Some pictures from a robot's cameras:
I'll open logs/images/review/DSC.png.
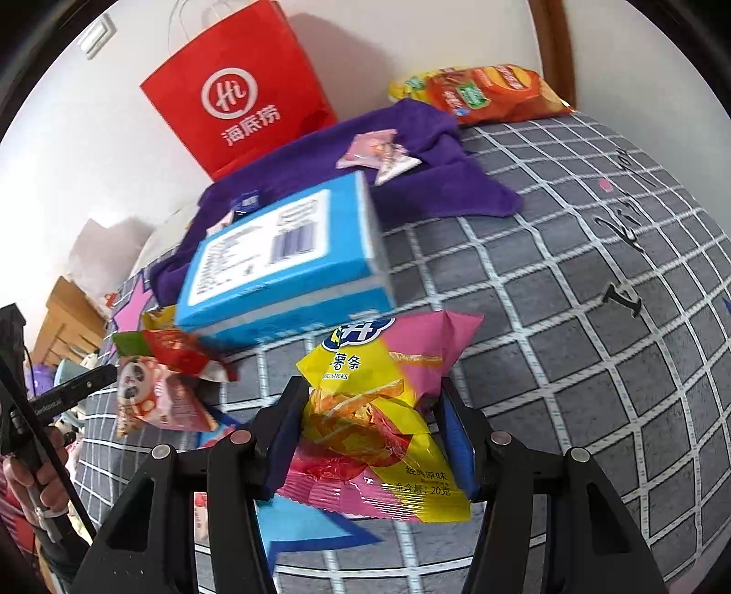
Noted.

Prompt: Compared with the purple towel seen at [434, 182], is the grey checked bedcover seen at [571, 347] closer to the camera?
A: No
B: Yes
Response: B

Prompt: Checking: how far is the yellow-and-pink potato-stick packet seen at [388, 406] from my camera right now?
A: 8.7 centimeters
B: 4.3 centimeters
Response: A

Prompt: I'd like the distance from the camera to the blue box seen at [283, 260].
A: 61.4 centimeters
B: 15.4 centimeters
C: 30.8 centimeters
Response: B

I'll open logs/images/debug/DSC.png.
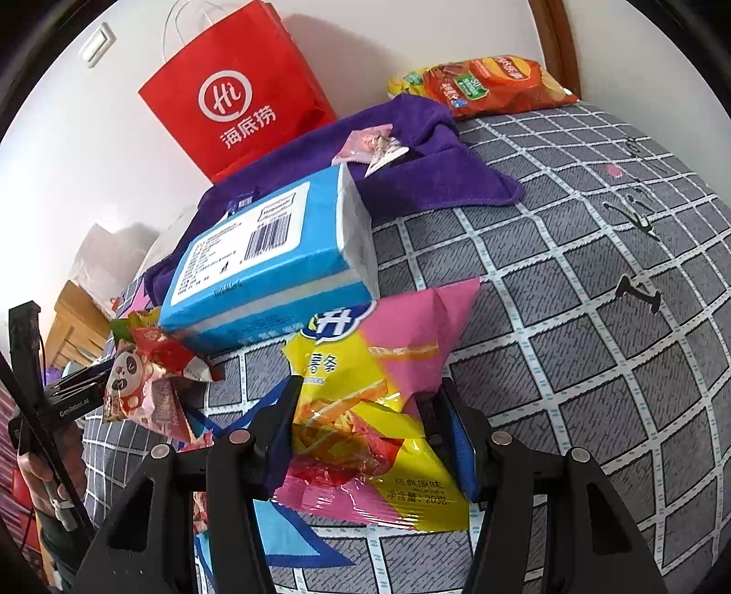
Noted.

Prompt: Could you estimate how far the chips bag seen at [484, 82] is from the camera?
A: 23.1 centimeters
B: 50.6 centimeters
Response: A

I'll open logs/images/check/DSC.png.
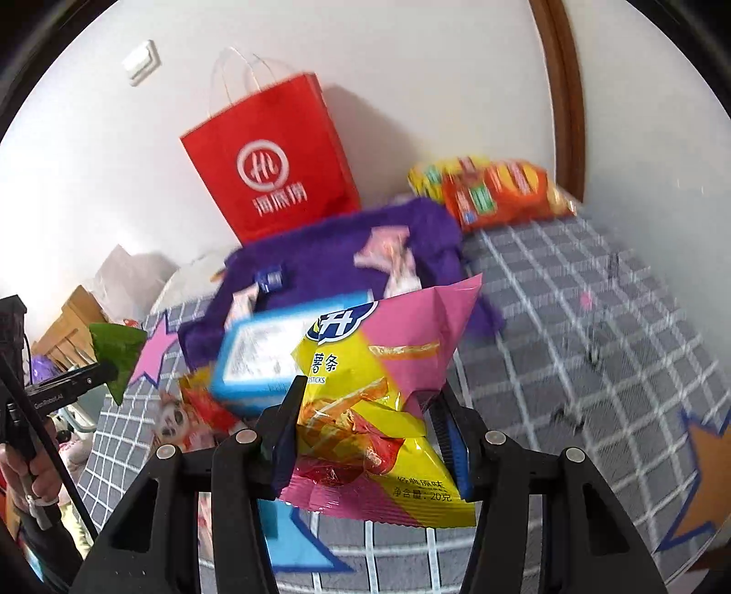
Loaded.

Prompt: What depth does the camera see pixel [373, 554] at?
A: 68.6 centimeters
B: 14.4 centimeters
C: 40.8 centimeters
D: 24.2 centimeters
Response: B

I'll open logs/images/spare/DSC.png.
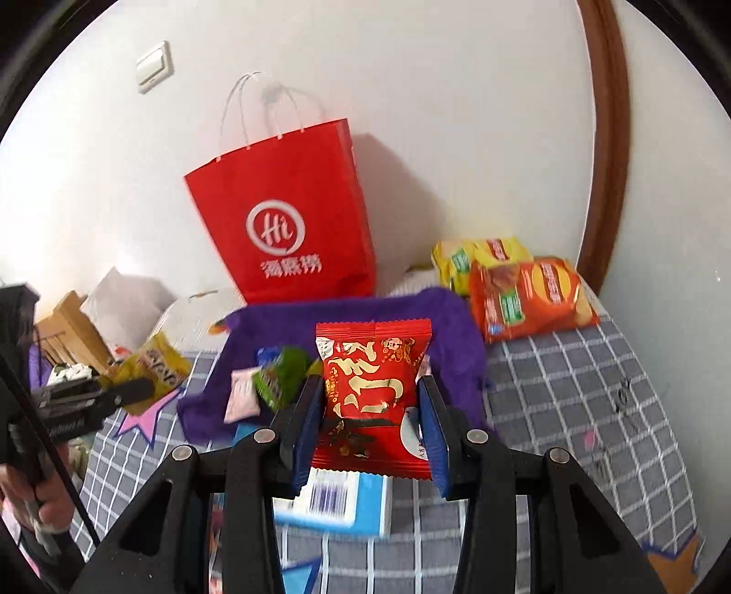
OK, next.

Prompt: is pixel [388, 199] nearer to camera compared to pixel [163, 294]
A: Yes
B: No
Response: A

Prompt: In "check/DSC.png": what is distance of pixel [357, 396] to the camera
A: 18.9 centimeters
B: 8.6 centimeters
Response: B

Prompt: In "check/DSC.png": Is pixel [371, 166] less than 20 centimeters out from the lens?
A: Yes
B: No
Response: B

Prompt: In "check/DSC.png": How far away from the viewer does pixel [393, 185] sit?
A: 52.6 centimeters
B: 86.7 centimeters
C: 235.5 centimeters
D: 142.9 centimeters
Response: A

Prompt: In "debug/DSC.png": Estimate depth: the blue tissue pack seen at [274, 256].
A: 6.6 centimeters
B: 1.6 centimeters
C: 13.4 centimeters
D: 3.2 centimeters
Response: C

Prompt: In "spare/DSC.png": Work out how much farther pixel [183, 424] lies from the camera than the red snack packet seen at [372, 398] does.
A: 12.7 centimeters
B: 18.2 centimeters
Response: B

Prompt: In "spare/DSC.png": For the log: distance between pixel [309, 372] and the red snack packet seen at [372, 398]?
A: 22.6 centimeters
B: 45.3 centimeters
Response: A

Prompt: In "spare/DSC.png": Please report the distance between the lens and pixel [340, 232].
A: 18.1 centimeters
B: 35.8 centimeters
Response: B

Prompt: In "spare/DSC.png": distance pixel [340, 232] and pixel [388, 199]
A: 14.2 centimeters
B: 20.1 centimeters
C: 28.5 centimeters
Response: A

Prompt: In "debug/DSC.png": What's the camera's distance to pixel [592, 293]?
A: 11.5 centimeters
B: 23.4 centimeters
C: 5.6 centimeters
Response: A

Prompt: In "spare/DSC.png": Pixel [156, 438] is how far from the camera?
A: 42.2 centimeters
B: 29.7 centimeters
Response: B

